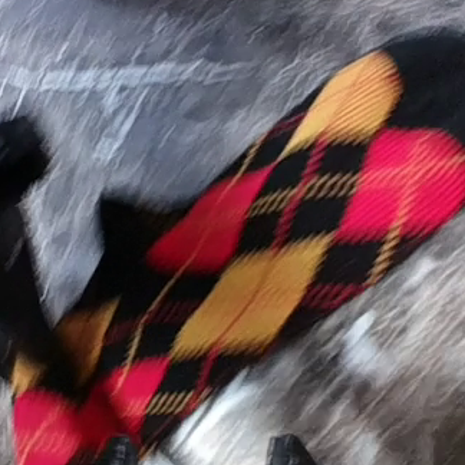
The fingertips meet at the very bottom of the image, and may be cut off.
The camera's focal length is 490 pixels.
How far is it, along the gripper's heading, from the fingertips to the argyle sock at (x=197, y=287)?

Approximately 7.8 cm

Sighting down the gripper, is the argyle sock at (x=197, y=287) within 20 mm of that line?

Yes

